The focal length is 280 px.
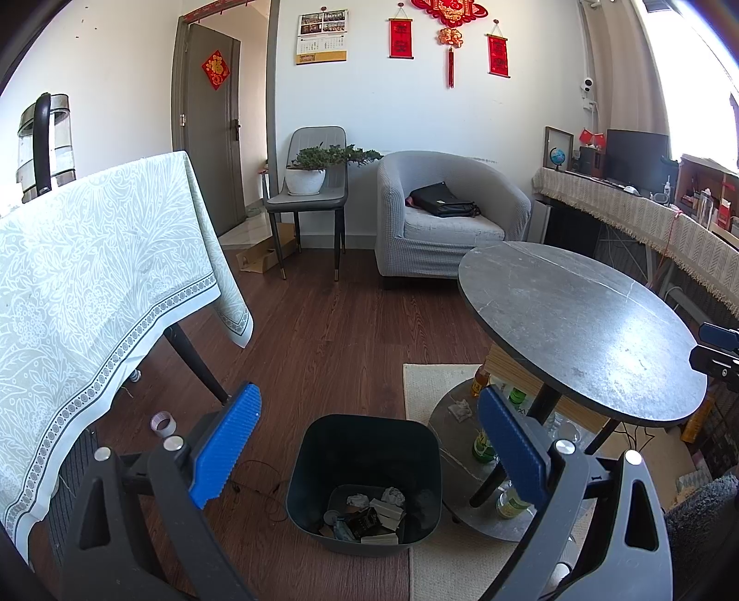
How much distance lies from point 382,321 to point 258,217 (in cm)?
218.0

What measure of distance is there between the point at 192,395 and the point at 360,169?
1.471 metres

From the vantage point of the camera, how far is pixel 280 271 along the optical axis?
5.178 ft

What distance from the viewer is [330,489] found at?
1.823ft

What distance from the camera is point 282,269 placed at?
1.477m

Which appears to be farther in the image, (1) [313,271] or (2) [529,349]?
(1) [313,271]

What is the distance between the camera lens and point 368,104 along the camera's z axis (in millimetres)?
1381

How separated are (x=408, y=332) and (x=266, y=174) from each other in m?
2.767

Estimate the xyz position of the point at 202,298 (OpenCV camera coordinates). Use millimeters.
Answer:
(-294, -14, 448)

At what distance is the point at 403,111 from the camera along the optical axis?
1.393 metres

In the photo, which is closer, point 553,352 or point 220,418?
point 220,418

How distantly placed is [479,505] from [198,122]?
8.979ft

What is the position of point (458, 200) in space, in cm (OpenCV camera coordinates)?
(47.1, -54.7, 134.1)

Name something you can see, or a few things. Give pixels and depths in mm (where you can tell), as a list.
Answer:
- round grey marble-look table (582,333): 266 mm
- wall calendar (322,38)
- brown wood-plank floor (333,333): 1105 mm
- pale green patterned cloth (93,277)
- red hanging scrolls (400,39)

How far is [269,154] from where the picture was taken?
1.570 m

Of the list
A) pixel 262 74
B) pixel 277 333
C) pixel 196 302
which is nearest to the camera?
pixel 196 302

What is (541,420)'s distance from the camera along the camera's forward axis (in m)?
0.278

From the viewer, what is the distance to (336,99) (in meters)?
1.370
